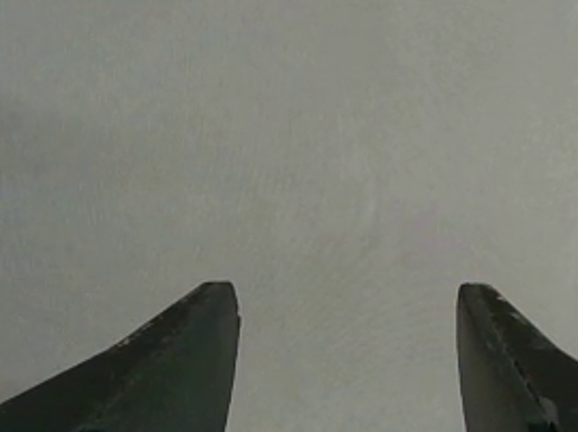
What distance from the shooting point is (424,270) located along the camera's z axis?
0.931 ft

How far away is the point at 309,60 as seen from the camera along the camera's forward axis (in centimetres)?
27.4

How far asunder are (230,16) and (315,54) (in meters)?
0.032

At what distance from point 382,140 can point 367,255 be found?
41mm

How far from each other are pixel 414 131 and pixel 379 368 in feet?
0.275

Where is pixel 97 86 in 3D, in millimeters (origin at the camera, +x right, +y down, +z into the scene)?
(-51, -35, 235)

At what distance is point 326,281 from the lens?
0.864 feet

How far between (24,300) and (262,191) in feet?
0.246

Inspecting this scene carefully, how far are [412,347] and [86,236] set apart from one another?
0.369ft

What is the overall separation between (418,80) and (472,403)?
0.184 meters

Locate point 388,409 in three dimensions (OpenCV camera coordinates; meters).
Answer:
(0.032, 0.062, 0.268)

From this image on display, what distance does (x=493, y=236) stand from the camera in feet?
1.000

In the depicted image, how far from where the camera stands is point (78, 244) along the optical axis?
8.92 inches

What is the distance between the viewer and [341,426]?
0.849 ft

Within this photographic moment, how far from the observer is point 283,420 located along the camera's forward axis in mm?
248

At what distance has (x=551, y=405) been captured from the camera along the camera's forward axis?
87mm

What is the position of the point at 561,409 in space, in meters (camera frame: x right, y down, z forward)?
(0.029, 0.021, 0.086)

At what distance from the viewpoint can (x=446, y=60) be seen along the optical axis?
308 millimetres
